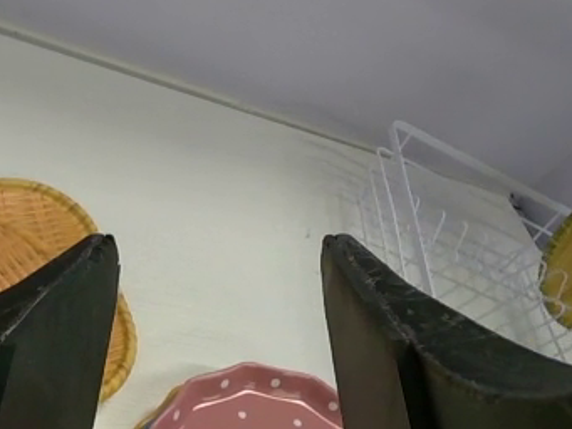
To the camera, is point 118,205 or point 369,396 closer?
point 369,396

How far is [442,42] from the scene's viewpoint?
2.831ft

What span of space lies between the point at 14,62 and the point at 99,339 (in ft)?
1.937

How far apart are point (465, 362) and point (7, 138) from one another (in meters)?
0.566

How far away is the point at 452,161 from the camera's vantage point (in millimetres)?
1026

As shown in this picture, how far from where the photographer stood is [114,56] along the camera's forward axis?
762mm

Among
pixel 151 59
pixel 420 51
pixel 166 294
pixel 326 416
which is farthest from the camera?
pixel 420 51

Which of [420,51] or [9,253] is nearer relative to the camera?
[9,253]

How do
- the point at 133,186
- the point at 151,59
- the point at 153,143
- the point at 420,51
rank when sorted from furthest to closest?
the point at 420,51 > the point at 151,59 > the point at 153,143 > the point at 133,186

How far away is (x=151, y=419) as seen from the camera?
0.433m

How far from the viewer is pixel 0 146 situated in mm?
555

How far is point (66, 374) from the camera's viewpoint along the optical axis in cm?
10.9

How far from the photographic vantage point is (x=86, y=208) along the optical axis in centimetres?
56.3

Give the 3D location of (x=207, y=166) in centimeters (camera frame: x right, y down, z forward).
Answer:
(-8.6, -5.2, 70.1)

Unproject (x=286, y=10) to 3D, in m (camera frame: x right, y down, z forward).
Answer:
(-0.001, -0.244, 0.774)

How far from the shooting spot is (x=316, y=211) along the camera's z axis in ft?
2.484

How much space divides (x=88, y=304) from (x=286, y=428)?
1.266 feet

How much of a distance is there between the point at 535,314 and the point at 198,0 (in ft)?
1.887

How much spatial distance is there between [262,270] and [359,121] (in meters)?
0.373

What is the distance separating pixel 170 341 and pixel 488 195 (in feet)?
2.232

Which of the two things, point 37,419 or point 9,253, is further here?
point 9,253

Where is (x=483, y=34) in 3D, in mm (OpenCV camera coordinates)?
(260, -238, 868)

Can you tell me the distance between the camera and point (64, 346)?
10.7cm
